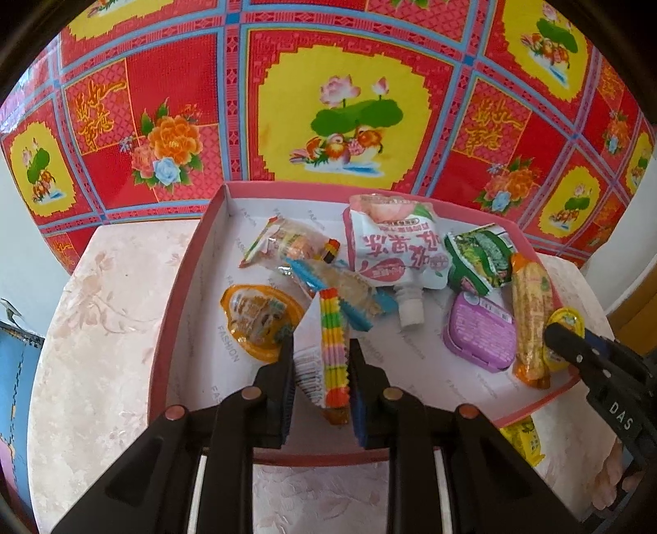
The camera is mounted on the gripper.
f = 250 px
Query: Tell me which of the spot at column 159, row 236 and the spot at column 280, row 81 is more distant from the lens.
Result: The spot at column 159, row 236
Query: Tell me which of the spot at column 377, row 136 and the spot at column 281, row 357 is more distant from the lens.
Result: The spot at column 377, row 136
Query: Tell me which of the spot at column 517, row 288 and the spot at column 203, row 355 is more distant from the lens.
Result: The spot at column 517, row 288
Query: Range to the spot at column 398, row 348?
Result: About 13.8 centimetres
Query: If I drew a straight line from the spot at column 159, row 236 to the spot at column 280, row 81, how long would it be?
Result: About 14.6 centimetres
